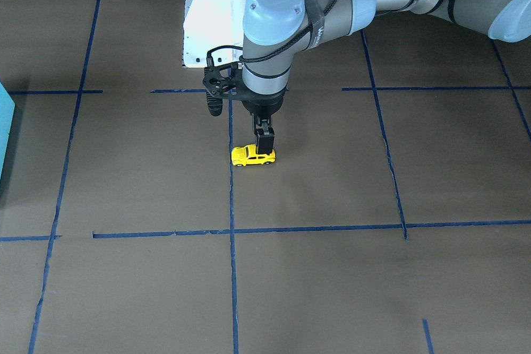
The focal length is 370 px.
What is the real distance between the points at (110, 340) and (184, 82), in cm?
66.1
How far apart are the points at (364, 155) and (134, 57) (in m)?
0.683
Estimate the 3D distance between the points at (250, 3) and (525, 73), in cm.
101.1
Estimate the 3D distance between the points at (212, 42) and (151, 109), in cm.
26.8
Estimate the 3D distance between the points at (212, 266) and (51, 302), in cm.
33.4
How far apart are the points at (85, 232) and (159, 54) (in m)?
0.531
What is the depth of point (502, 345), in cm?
75.8
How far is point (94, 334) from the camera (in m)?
0.736
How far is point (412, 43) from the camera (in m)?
1.095
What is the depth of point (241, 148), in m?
0.893
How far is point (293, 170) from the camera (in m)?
0.907
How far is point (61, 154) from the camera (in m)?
0.895
